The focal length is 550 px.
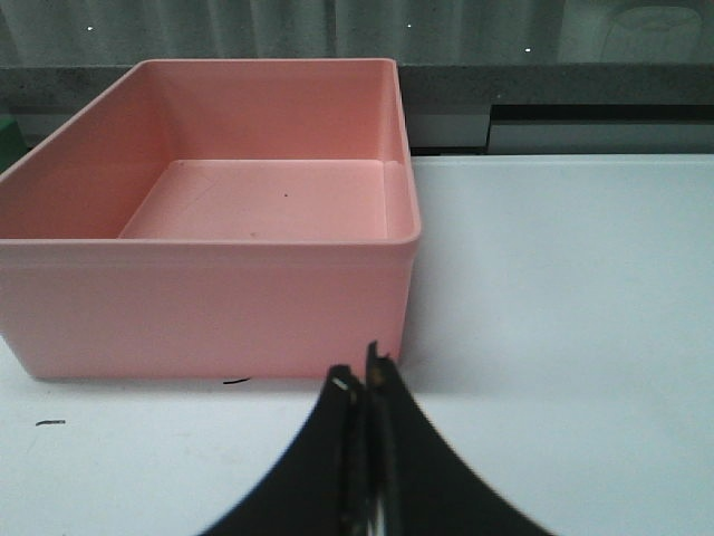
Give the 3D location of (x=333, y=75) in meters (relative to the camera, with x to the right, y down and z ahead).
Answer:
(-0.019, -0.169, 0.518)

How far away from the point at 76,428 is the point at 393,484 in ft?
0.932

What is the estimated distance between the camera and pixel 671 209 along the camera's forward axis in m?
0.482

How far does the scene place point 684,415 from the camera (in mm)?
302

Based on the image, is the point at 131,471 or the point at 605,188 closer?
the point at 131,471

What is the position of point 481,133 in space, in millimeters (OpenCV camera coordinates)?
(135, -128, 581)

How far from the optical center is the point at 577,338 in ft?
1.155

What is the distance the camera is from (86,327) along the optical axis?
0.979 ft

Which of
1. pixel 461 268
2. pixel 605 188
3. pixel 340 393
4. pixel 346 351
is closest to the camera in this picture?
pixel 340 393

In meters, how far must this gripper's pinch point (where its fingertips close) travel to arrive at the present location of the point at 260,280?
0.167

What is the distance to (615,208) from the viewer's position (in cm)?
48.6

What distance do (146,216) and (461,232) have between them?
0.270m

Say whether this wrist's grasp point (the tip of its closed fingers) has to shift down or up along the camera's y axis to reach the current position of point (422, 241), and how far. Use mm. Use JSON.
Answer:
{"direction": "up", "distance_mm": 43}

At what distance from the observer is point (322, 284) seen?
0.275 m

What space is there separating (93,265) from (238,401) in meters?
0.108

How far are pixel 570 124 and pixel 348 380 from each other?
542 millimetres

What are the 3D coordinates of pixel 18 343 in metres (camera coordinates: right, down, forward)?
(-0.186, 0.049, 0.308)

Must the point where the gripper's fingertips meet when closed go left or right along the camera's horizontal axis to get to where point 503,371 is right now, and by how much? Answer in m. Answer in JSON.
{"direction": "right", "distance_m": 0.087}

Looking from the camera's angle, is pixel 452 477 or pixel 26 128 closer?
pixel 452 477

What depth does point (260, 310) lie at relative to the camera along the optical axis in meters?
0.288

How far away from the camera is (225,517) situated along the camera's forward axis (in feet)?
0.220

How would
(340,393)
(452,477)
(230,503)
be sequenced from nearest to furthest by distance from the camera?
(452,477)
(340,393)
(230,503)

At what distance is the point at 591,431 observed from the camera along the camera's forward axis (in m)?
0.294

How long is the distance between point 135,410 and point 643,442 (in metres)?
0.274

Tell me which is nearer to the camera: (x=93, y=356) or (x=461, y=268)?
(x=93, y=356)

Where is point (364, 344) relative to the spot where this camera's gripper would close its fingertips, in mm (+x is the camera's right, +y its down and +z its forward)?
(3, 18, 188)

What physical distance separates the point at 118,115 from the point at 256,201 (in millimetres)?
131
